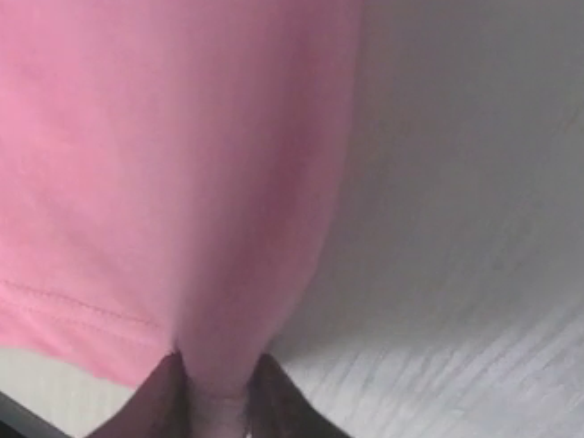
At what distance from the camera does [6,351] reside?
205 millimetres

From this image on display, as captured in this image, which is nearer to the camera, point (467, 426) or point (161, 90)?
point (161, 90)

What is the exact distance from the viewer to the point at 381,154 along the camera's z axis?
123 mm

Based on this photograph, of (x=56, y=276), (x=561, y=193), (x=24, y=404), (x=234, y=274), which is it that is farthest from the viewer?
(x=24, y=404)

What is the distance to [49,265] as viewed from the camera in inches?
6.24

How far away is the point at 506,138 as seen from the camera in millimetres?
115

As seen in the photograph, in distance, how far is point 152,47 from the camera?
0.120m

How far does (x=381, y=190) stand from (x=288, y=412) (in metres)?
0.044

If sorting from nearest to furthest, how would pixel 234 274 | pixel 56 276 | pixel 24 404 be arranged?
1. pixel 234 274
2. pixel 56 276
3. pixel 24 404

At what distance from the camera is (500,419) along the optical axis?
14.4 centimetres

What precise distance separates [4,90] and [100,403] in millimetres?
102

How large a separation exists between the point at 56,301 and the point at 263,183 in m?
0.070

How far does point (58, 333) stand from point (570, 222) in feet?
0.395

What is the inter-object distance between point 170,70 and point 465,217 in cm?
5.7

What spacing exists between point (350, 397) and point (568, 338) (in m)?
0.049

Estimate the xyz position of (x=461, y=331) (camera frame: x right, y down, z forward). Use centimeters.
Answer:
(3.2, 2.2, 13.7)

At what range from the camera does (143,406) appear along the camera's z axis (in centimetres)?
10.7

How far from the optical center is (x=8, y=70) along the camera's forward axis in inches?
5.32

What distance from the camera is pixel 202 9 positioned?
113 mm

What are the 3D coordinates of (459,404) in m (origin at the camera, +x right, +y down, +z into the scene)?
(0.035, 0.039, 0.146)

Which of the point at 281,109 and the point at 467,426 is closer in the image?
the point at 281,109

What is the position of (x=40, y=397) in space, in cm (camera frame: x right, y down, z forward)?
(-8.0, 5.6, 21.2)

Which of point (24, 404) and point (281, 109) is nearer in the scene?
point (281, 109)
